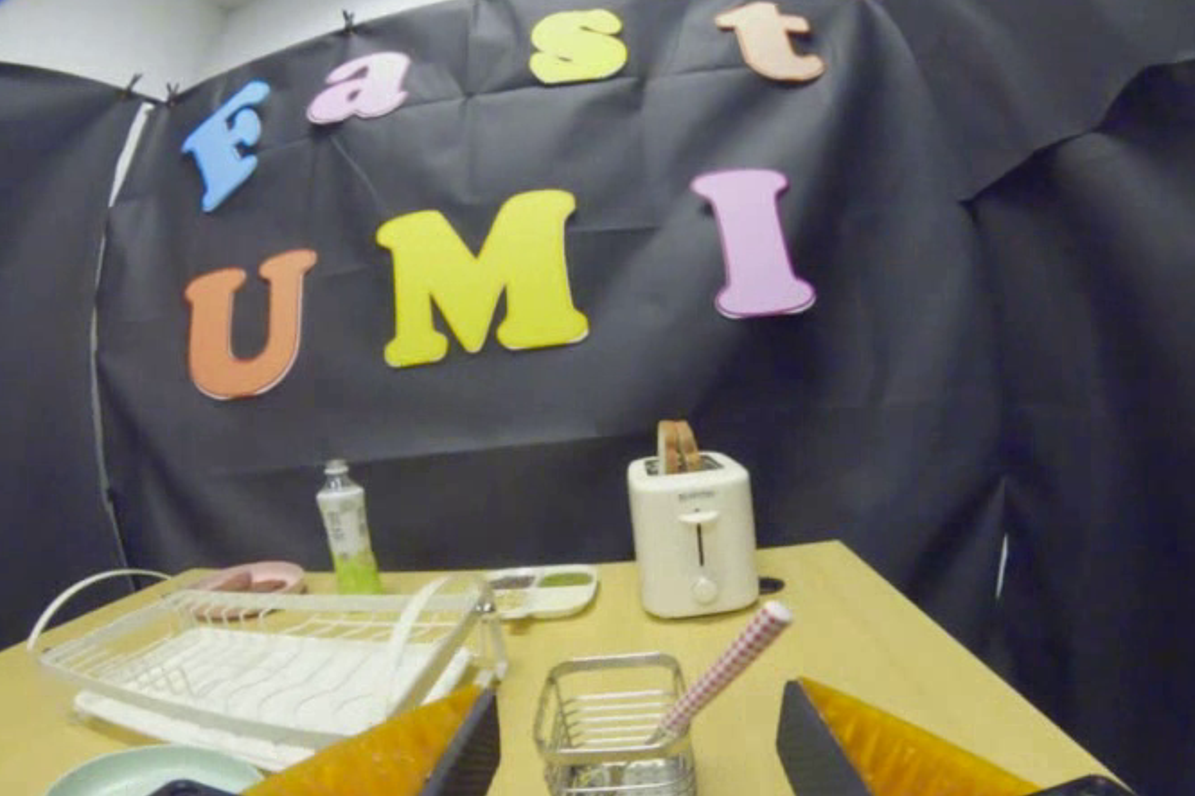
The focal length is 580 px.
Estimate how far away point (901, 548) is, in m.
0.882
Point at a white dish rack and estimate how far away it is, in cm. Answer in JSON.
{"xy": [243, 672], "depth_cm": 42.9}
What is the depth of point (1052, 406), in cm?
69.8
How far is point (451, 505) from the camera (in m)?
0.929
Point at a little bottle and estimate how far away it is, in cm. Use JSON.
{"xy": [338, 498], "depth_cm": 66.7}
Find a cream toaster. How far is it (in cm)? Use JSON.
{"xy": [690, 507], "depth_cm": 58.0}
